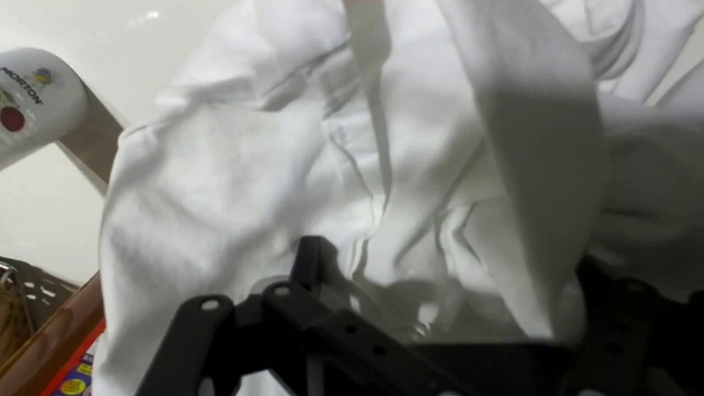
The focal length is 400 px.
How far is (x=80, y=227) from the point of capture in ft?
0.809

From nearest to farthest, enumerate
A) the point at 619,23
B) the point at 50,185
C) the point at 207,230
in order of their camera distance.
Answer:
the point at 619,23 → the point at 207,230 → the point at 50,185

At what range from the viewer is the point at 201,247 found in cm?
16.0

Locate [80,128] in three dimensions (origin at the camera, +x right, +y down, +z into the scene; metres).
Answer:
(-0.141, -0.037, 0.208)

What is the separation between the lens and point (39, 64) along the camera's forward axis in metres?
0.184

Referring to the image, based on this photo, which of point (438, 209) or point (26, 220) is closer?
point (438, 209)

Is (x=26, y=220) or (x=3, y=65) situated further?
(x=26, y=220)

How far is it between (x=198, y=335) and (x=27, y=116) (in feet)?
0.490

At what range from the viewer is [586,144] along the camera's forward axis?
12.2cm

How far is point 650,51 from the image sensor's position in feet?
0.405

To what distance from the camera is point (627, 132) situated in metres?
0.123

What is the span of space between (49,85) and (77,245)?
0.373 ft

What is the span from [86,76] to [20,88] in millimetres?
26

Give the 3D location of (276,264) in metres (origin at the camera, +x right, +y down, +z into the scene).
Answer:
(-0.031, 0.025, 0.160)

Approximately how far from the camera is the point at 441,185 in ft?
0.443

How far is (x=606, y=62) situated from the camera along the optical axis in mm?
124

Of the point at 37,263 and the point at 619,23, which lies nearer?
the point at 619,23

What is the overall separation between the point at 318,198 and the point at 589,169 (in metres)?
0.092

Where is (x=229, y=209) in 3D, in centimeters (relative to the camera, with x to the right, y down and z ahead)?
(-5.0, 0.4, 16.1)

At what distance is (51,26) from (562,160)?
216mm

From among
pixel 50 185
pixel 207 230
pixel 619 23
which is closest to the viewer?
pixel 619 23

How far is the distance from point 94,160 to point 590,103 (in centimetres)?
23.2

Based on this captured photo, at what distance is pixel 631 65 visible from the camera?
12.6cm
